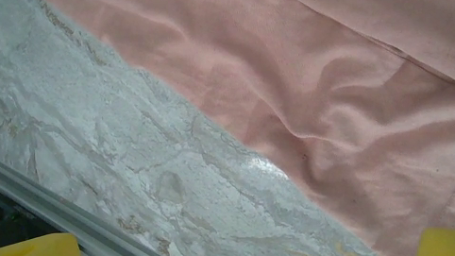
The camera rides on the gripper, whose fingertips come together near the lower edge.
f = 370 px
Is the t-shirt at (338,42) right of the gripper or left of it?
right
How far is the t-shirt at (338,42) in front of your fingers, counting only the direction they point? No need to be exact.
roughly 13 centimeters
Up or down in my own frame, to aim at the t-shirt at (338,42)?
up
